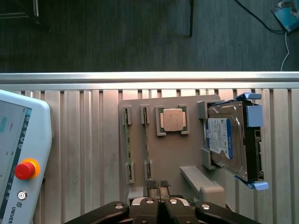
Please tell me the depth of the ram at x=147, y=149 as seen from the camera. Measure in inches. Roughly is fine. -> 14 inches.
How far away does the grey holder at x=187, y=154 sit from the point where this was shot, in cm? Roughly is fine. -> 37 centimetres.
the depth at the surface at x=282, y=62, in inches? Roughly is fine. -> 51 inches.
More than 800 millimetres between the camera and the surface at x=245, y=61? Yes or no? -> Yes.
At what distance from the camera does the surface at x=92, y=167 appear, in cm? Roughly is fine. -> 37 centimetres.
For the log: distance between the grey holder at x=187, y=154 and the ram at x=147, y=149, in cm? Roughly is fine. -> 8 centimetres.
